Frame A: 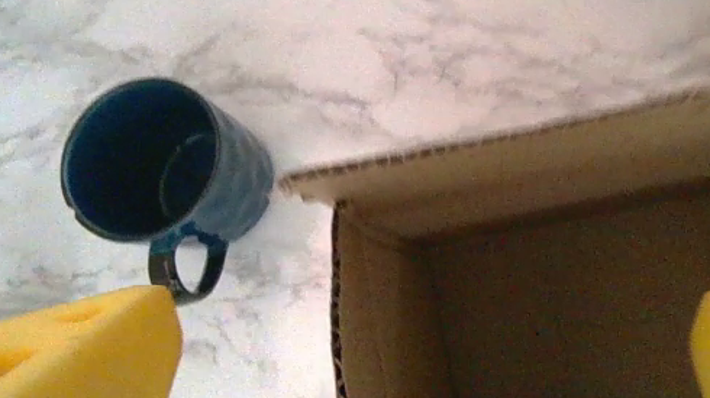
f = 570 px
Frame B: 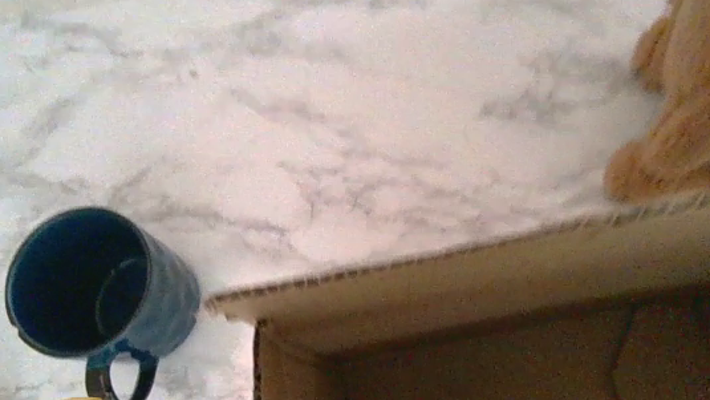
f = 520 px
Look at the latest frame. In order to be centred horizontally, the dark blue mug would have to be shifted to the right.
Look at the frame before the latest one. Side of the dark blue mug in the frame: left.
